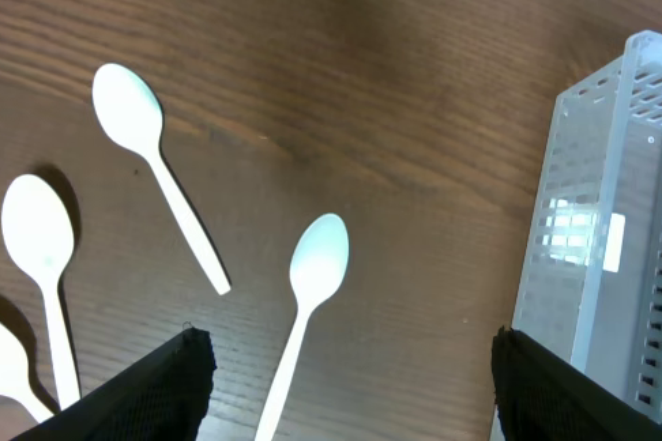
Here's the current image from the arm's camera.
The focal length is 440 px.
what's the side-to-side gap from the fingers to the white plastic spoon at 124,101
(Unit: mm) Answer in a sentence. Lining my fingers up with the white plastic spoon at 124,101 takes a sideways move of 146 mm to the left.
How far forward must the end effector still travel before its fingertips draw level with the white plastic spoon at 124,101? (Unit: mm) Answer in a sentence. The axial distance from the jaws to the white plastic spoon at 124,101 is 215 mm.
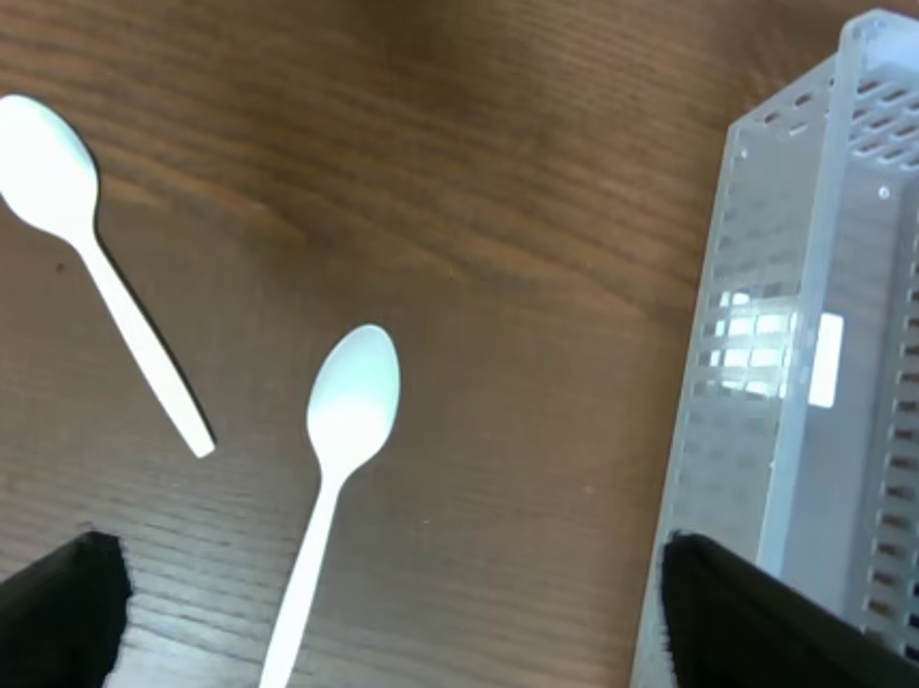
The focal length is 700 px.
what's the side-to-side gap from the fingers to the white plastic spoon at 41,161
(Unit: mm) Answer in a sentence. Lining my fingers up with the white plastic spoon at 41,161 takes a sideways move of 142 mm to the left.
How far forward must the end effector still travel before its fingertips draw level with the white plastic spoon at 41,161? (Unit: mm) Answer in a sentence. The axial distance from the jaws to the white plastic spoon at 41,161 is 214 mm.
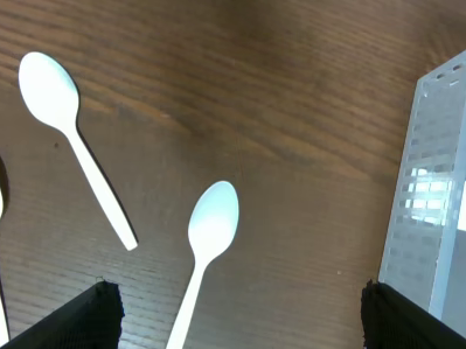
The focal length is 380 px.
what's the side-to-side gap from the fingers to the white plastic spoon at 46,84
(Unit: mm) Answer in a sentence. Lining my fingers up with the white plastic spoon at 46,84 takes a sideways move of 146 mm to the left.
How far forward must the end effector still travel before its fingertips draw level with the white plastic spoon at 46,84? (Unit: mm) Answer in a sentence. The axial distance from the jaws to the white plastic spoon at 46,84 is 215 mm.
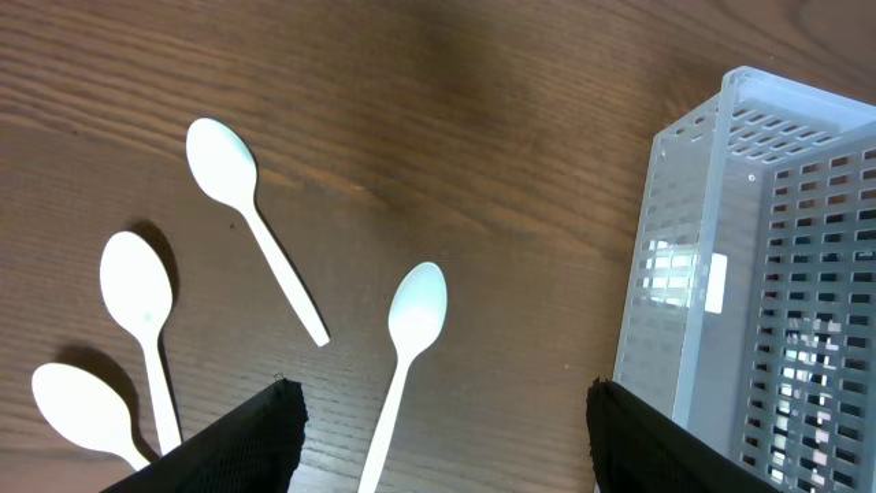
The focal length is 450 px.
what's the side-to-side gap from the fingers to the white plastic spoon at 418,308
(Unit: mm) Answer in a sentence. Lining my fingers up with the white plastic spoon at 418,308 takes a sideways move of 15 mm to the left.
How far forward must the end effector still travel before its fingertips draw level with the white plastic spoon at 418,308? (Unit: mm) Answer in a sentence. The axial distance from the jaws to the white plastic spoon at 418,308 is 183 mm.
